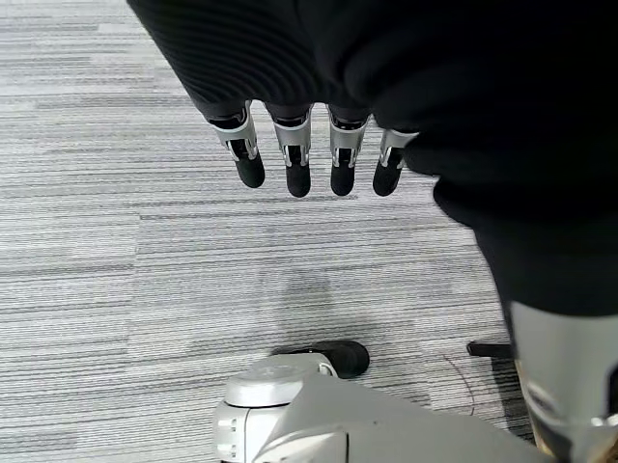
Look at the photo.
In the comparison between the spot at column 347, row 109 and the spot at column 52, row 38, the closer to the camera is the spot at column 347, row 109.
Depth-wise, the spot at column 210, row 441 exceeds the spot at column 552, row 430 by 38.6 cm.
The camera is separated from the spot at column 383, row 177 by 16.9 cm.
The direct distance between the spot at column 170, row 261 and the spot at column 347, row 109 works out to 55.7 cm.
